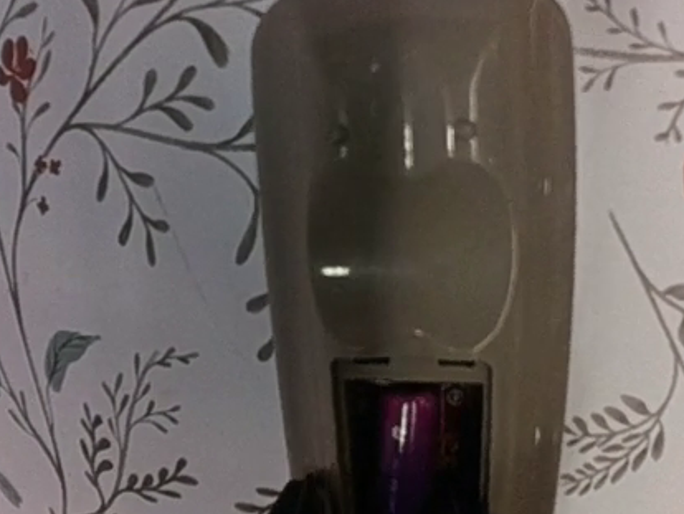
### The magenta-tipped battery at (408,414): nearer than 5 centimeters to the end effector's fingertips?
Yes

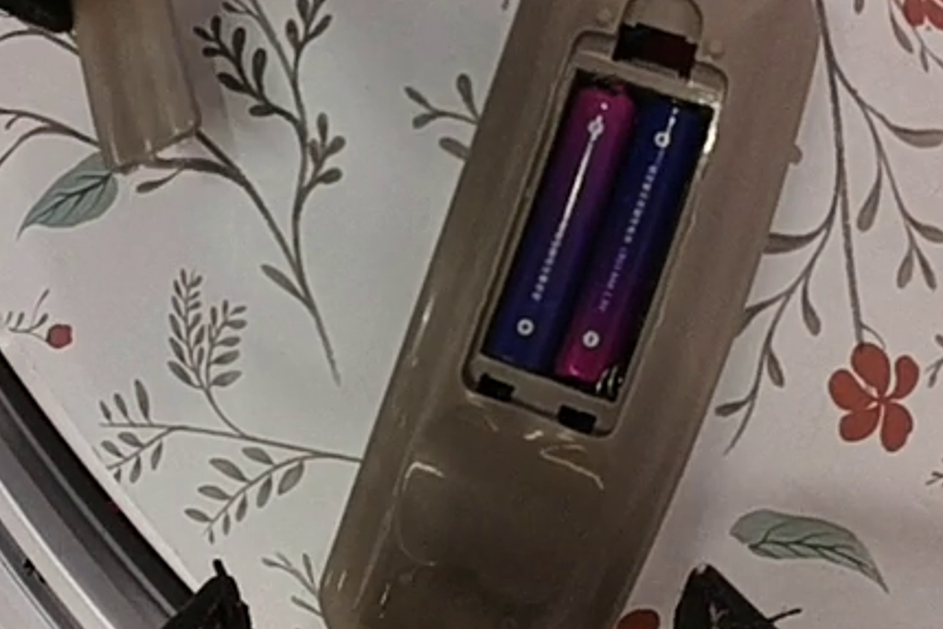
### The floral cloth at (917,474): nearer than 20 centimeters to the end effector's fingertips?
Yes

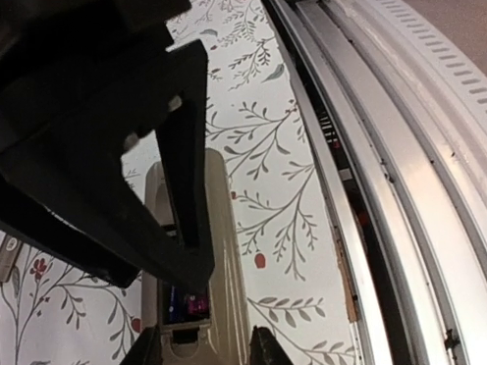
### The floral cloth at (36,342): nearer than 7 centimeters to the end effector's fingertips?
No

